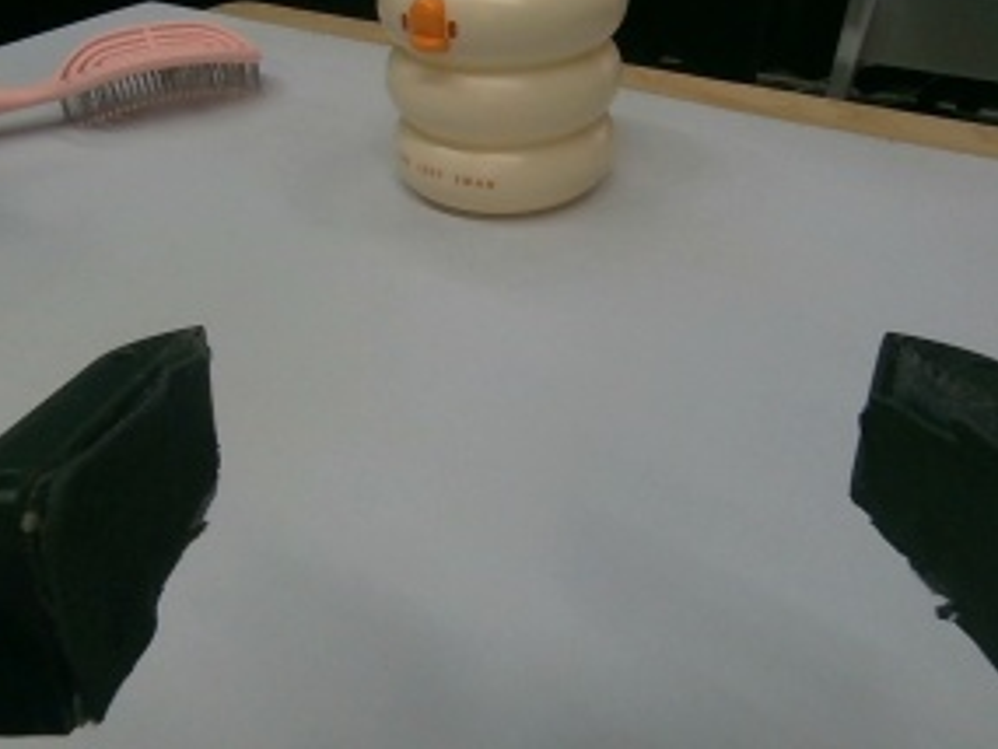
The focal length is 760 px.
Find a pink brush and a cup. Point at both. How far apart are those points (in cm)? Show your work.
Pink brush: pixel (141, 68), depth ~ 43.5 cm
Cup: pixel (502, 5), depth ~ 27.6 cm
Difference across the image ~ 20.0 cm
Depth difference = 43.5 - 27.6 = 15.9 cm
Total distance = sqrt(difference across the image**2 + depth difference**2) = sqrt(20.0**2 + 15.9**2) = 25.6 cm
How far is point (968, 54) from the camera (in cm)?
146.1
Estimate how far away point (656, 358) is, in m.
0.255
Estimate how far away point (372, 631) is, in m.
0.181
